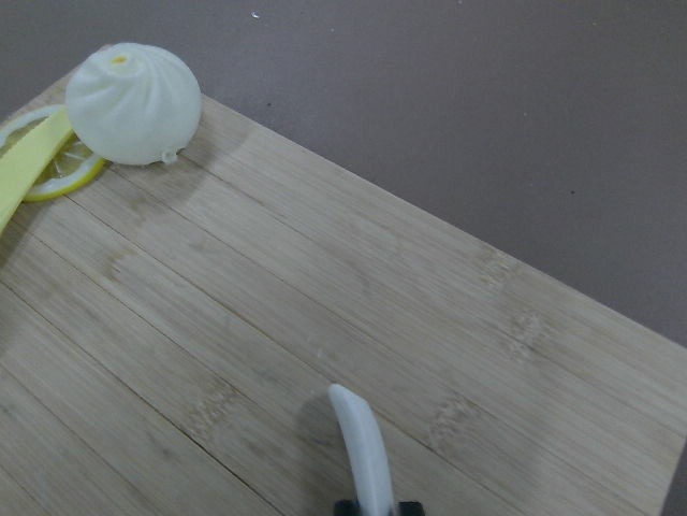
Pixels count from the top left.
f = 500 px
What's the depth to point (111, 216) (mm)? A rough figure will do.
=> approx. 218 mm
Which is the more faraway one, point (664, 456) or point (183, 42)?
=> point (183, 42)
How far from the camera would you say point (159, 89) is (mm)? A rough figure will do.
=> approx. 212 mm
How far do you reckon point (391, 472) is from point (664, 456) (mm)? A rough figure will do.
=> approx. 92 mm
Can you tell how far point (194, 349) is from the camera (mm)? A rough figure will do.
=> approx. 188 mm
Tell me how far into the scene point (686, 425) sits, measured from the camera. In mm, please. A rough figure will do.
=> approx. 171 mm
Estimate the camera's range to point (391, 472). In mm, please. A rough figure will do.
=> approx. 167 mm
